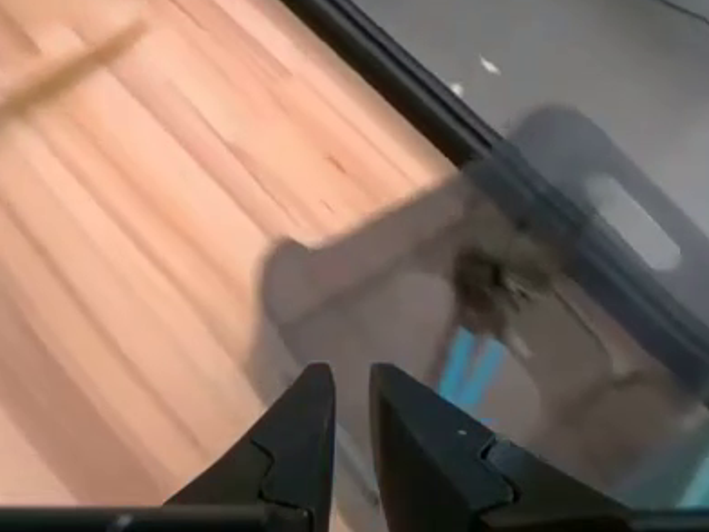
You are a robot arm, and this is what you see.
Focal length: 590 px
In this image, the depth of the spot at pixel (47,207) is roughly 27.4 centimetres.
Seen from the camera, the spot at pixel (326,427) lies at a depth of 7.7 centimetres.
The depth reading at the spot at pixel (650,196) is 29.3 centimetres.
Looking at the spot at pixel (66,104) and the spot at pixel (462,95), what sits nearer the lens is the spot at pixel (66,104).
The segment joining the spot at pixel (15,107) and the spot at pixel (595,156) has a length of 29.6 centimetres.
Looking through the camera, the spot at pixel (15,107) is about 29.5 centimetres away.
